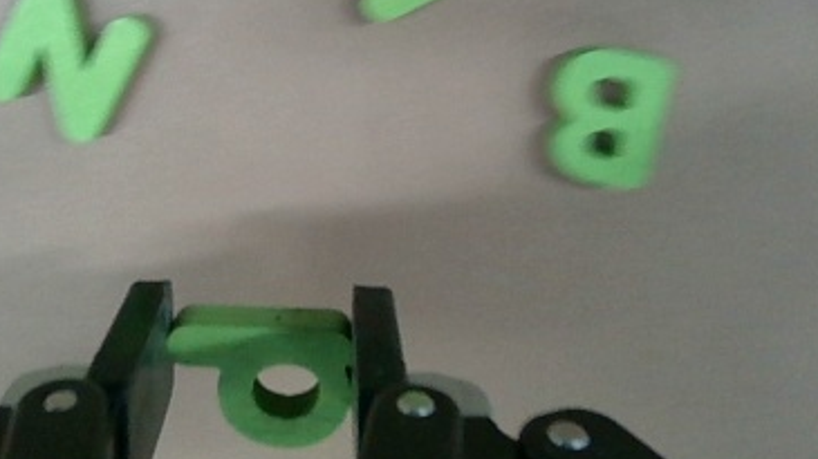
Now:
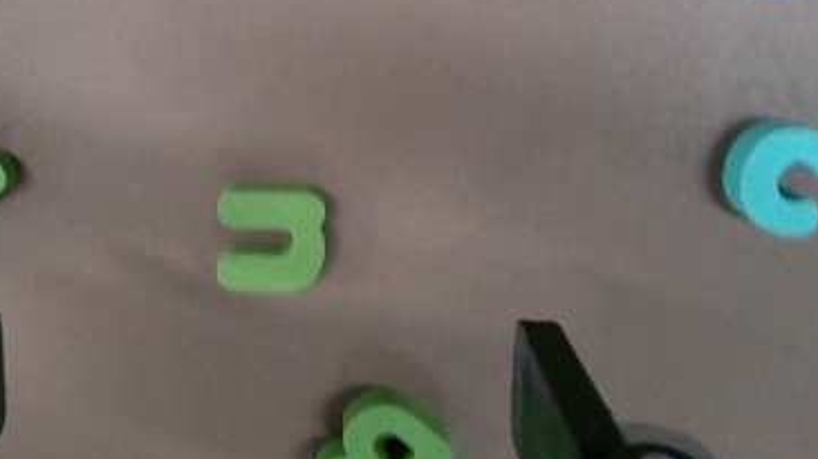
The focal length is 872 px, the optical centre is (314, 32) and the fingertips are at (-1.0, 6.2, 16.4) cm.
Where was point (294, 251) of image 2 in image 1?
out of view
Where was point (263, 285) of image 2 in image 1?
[417, 0]
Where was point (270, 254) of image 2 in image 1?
out of view
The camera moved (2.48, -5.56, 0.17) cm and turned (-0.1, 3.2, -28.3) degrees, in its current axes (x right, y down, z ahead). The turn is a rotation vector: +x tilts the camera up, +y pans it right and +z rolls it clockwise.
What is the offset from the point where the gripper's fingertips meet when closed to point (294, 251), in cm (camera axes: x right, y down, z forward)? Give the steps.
Match in image 1: out of view, so can't triangulate
Depth ~ 19.4 cm
Right of the camera = (x - centre x) * depth / focal length = (294 - 314) * 19.4 / 872 = -0.4 cm
Down from the camera = (y - centre y) * depth / focal length = (251 - 32) * 19.4 / 872 = 4.9 cm
From the fingertips = (right, down, depth) - fingertips = (-0.4, 4.9, 19.4) - (-1.0, 6.2, 16.4) = (0.6, -1.3, 3.0) cm
If I closed now, would that point be between the fingertips? no
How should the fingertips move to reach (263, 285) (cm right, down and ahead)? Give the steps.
Match in image 1: (417, 0)
Lens distortion: small
With the camera's turn undone = (417, 0) rotated by (0.1, -3.2, 28.3) degrees = (373, 39)
Disparity in y = 39 - 285 = -246 px
Pixels from centre = 39 - 32 = 7 px
Depth = (focal length * move down - pixels from centre * move ahead) / disparity = (872 * (-5.56) - 7 * 0.17) / (-246) = (-4848.32 - 1.19) / (-246) = -4849.51 / (-246) = 19.7 cm
Right of the camera = (x - centre x) * depth / focal length = (263 - 314) * 19.7 / 872 = -1.2 cm
Down from the camera = (y - centre y) * depth / focal length = (285 - 32) * 19.7 / 872 = 5.7 cm
From the fingertips = (right, down, depth) - fingertips = (-1.2, 5.7, 19.7) - (-1.0, 6.2, 16.4) = (-0.2, -0.5, 3.3) cm
If I closed now, would that point be between the fingertips? no
